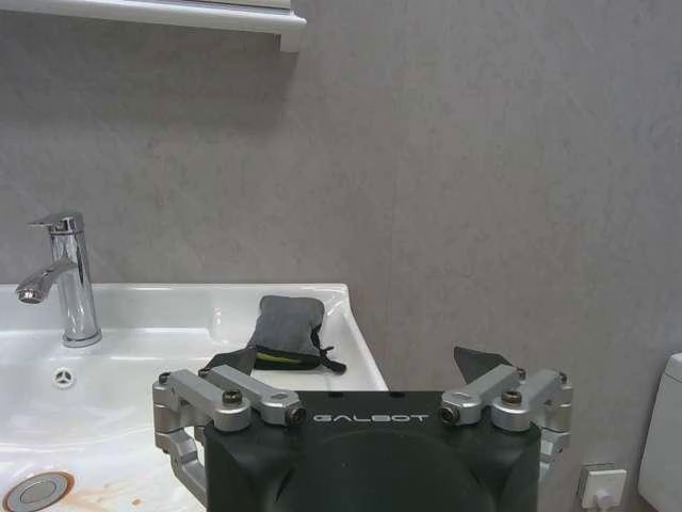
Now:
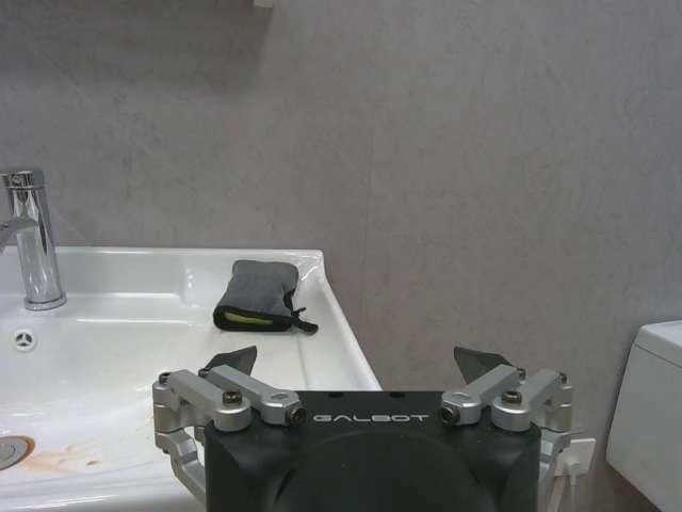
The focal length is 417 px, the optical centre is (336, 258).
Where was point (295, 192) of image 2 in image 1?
[320, 227]
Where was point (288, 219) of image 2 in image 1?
[313, 253]
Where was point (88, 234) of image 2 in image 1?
[122, 271]
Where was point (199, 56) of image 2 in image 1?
[228, 100]
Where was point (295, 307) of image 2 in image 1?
[323, 345]
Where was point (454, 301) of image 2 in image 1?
[478, 331]
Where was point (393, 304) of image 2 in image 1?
[417, 335]
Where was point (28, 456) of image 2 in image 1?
[68, 493]
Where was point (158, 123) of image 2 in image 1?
[188, 164]
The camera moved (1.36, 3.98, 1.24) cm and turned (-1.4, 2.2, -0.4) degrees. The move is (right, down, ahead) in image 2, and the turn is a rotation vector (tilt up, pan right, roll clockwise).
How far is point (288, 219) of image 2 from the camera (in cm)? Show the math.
In image 1: (313, 253)
Lens distortion: small
With the camera's turn undone = (313, 253) rotated by (1.4, -2.2, 0.4) degrees = (297, 243)
Shift in y = 243 - 219 = 24 px
Pixels from centre = 243 - 258 = -15 px
Depth = (focal length * move down - pixels from centre * move ahead) / shift = (417 * 3.98 - (-15) * 1.24) / 24 = (1659.66 - (-18.6)) / 24 = 1678.26 / 24 = 69.9 cm
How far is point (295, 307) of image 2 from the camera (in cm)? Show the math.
In image 1: (323, 345)
Lens distortion: small
With the camera's turn undone = (323, 345) rotated by (1.4, -2.2, 0.4) degrees = (306, 334)
Shift in y = 334 - 307 = 27 px
Pixels from centre = 334 - 258 = 76 px
Depth = (focal length * move down - pixels from centre * move ahead) / shift = (417 * 3.98 - 76 * 1.24) / 27 = (1659.66 - 94.24) / 27 = 1565.42 / 27 = 58.0 cm
